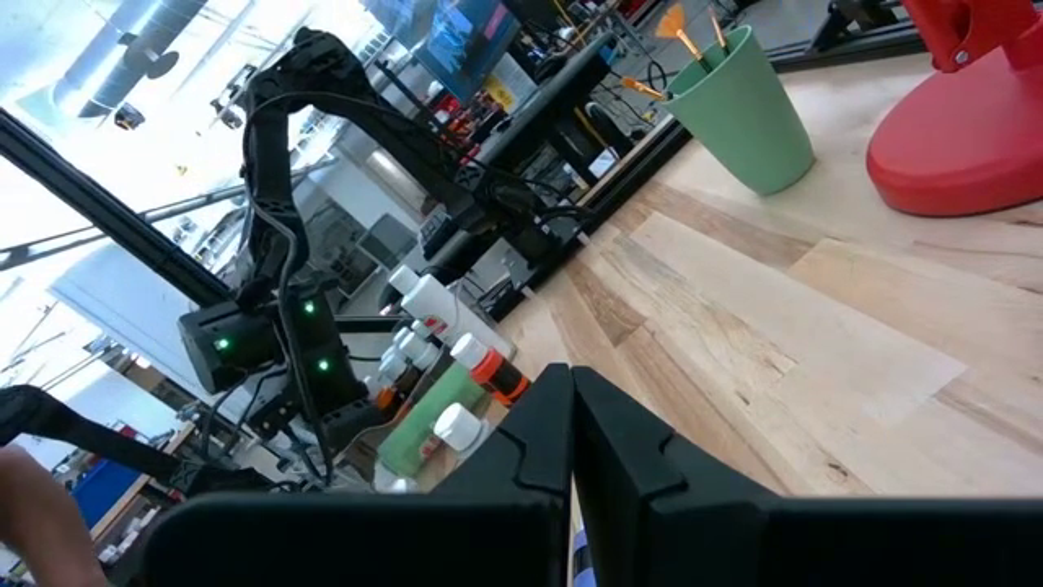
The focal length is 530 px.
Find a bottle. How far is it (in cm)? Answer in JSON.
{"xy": [432, 304], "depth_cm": 59.4}
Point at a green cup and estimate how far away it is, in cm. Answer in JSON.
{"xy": [729, 105], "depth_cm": 41.0}
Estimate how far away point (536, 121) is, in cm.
113.9
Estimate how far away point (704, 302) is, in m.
0.42
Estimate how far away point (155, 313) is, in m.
3.45
